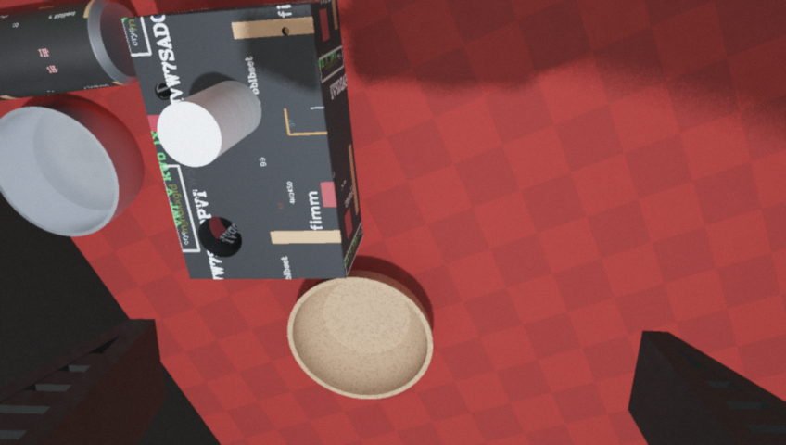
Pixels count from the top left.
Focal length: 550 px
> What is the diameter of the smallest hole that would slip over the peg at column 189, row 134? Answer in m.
approx. 0.032 m
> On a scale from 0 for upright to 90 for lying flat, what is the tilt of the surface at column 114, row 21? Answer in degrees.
approx. 0 deg
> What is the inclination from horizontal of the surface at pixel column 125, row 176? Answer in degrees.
approx. 89 deg
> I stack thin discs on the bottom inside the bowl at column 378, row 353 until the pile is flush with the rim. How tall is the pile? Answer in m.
approx. 0.031 m
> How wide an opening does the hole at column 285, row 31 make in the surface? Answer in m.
approx. 0.004 m
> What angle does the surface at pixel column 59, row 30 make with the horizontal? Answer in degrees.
approx. 26 deg
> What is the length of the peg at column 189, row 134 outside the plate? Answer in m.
approx. 0.056 m
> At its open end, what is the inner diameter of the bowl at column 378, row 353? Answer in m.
approx. 0.102 m
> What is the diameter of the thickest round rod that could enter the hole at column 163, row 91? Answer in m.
approx. 0.010 m
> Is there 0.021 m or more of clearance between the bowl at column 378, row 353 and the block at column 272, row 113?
no
